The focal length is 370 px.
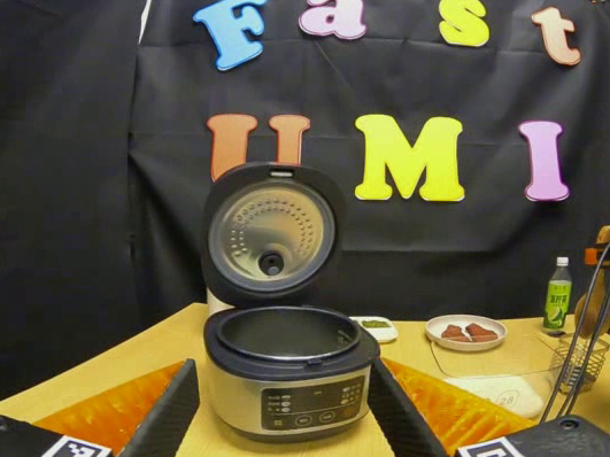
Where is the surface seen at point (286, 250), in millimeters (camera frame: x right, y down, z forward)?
(-29, 41, 582)

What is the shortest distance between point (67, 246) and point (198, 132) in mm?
554

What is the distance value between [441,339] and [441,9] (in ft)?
3.73

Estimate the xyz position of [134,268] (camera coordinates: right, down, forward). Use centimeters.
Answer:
(-55.2, 15.3, 109.9)

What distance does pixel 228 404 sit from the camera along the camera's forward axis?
0.39 meters

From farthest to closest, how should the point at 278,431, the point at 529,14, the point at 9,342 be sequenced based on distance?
1. the point at 529,14
2. the point at 9,342
3. the point at 278,431

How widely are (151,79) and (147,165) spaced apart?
334mm

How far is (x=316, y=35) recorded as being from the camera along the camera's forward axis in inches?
39.67

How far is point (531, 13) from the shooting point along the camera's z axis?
3.013 ft

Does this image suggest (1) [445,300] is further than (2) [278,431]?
Yes

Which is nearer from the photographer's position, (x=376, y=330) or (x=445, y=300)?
(x=376, y=330)

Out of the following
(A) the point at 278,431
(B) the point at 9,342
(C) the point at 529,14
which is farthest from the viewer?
(C) the point at 529,14

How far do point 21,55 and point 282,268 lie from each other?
0.91 meters

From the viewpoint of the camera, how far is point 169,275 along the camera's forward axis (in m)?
1.09

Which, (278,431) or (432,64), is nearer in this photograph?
(278,431)

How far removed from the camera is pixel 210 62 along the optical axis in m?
1.04

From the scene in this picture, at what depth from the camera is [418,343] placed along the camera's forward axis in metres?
0.74

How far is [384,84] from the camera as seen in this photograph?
1.01 metres

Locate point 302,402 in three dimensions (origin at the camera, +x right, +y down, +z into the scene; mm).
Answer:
(-2, 223, 370)

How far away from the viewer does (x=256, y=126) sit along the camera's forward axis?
105.5 centimetres

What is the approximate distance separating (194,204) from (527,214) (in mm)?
1017

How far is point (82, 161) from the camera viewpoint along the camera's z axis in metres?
0.90

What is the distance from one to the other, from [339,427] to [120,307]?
913 millimetres
